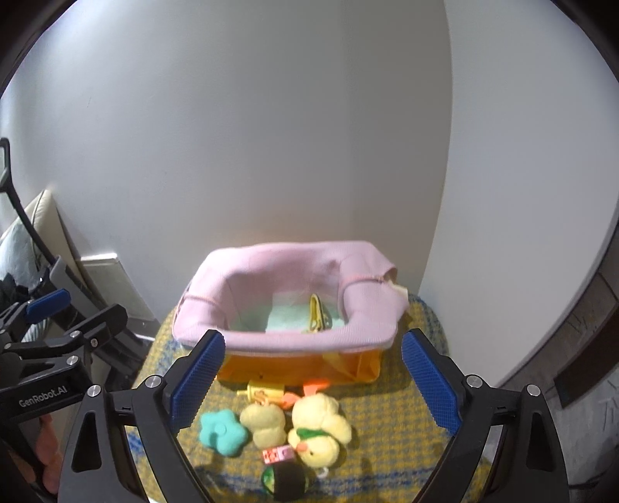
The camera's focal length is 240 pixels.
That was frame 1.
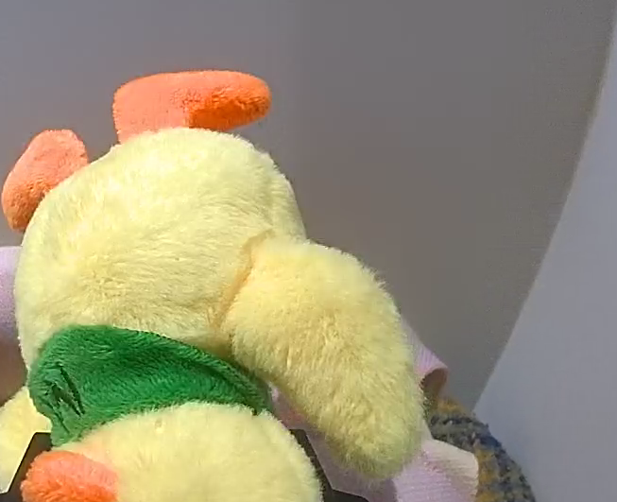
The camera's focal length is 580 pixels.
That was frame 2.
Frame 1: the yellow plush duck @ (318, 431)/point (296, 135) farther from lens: point (296, 135)
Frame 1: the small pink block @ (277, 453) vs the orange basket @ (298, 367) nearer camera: small pink block
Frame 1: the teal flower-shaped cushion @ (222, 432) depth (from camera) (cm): 26.8
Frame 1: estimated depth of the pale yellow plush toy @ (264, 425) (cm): 26.7
